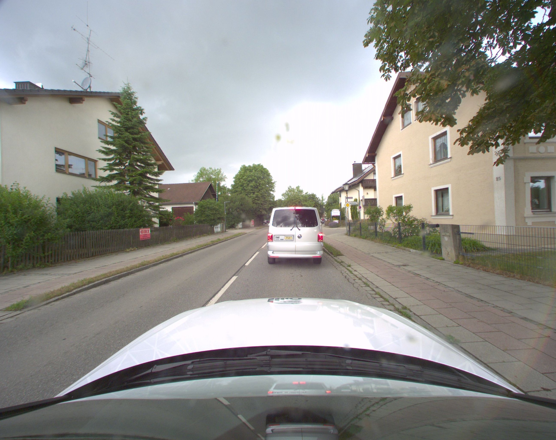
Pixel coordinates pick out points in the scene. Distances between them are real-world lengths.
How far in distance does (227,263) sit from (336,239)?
8.93 metres

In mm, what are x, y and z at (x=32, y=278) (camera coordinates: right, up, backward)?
(-6489, -1547, -5423)

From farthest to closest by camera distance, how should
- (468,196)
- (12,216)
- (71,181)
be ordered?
(71,181), (468,196), (12,216)

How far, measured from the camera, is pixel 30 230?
616cm

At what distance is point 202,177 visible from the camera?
145 feet

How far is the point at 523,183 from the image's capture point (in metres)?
7.96

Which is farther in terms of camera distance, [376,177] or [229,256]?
[376,177]

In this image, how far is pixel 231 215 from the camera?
3320cm

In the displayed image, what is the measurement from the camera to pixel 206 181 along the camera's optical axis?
4266 cm

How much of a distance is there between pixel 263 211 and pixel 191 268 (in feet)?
129

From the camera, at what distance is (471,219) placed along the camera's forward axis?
9.26 m

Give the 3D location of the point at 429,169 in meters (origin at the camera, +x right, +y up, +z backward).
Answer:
(8.24, 2.69, -11.56)

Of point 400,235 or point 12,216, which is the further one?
point 400,235

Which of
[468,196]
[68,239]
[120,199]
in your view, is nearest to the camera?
[68,239]

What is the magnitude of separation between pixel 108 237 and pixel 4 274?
349 cm

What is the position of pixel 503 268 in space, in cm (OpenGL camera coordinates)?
(519, -114, -487)

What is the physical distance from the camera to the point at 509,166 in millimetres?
7904

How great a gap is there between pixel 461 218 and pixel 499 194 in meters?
1.90

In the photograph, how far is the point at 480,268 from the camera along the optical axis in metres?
5.33

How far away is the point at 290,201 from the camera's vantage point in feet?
257

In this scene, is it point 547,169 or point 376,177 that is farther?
point 376,177

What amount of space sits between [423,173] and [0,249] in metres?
17.6

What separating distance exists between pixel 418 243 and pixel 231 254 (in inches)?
305
